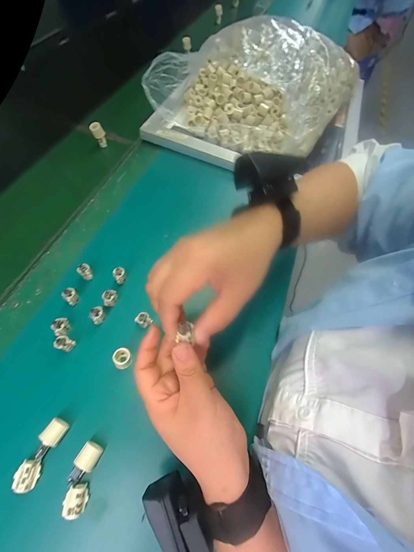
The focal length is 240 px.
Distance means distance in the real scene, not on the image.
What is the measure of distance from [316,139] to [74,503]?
63.2 centimetres

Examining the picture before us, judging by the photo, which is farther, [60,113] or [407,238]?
[60,113]

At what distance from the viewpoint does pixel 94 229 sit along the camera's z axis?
0.384 metres

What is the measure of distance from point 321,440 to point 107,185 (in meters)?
0.459

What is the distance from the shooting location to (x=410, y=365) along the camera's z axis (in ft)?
0.505

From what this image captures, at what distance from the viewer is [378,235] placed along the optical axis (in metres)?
0.246

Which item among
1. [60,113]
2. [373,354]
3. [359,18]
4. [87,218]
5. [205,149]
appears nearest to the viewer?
[373,354]

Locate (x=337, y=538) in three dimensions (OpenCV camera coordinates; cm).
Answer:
(7.5, 15.1, 14.0)

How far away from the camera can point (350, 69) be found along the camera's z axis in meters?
0.535

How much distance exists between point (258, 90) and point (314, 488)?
635 millimetres

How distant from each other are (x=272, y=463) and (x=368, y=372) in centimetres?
10.4

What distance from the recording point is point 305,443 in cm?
17.7

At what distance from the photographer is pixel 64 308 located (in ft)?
1.071

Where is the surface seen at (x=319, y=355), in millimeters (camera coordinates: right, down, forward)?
(93, 66, 201)

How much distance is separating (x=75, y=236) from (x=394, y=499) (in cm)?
43.0

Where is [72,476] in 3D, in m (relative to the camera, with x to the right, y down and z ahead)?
(-0.132, 0.197, 0.237)

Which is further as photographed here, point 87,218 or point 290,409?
point 87,218

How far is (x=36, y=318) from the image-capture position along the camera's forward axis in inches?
12.44

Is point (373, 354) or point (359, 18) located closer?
point (373, 354)

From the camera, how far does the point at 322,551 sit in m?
0.142

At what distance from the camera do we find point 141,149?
477 millimetres

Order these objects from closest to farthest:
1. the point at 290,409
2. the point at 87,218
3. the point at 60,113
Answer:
1. the point at 290,409
2. the point at 87,218
3. the point at 60,113

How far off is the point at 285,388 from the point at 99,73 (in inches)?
31.43
